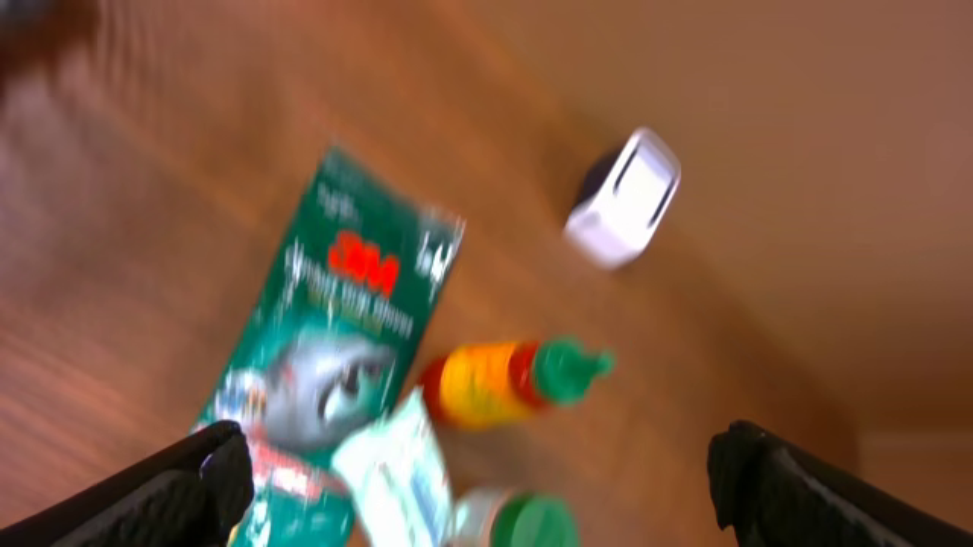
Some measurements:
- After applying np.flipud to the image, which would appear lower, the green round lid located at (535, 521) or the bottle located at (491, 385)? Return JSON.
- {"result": "the bottle"}
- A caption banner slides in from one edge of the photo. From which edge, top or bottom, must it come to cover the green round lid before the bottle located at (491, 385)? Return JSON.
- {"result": "bottom"}
